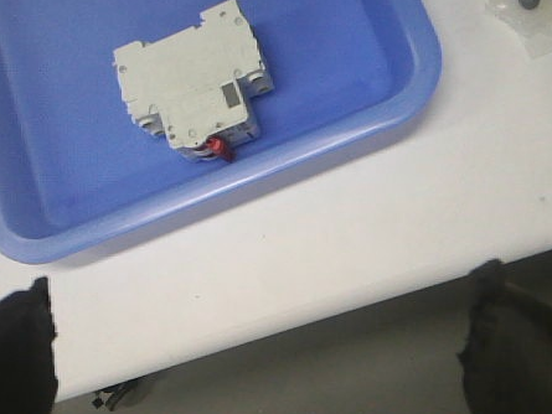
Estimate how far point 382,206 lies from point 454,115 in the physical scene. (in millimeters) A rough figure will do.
62 millimeters
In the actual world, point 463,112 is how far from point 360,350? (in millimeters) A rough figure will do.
810 millimeters
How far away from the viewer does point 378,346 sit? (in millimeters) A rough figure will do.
1073 millimeters
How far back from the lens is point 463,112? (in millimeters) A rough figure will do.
328 millimeters
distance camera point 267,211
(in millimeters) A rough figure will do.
338 millimeters
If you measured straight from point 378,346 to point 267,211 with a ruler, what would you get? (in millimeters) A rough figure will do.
794 millimeters
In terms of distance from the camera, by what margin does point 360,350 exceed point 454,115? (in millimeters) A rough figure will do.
750 millimeters
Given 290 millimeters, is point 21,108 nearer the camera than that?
no
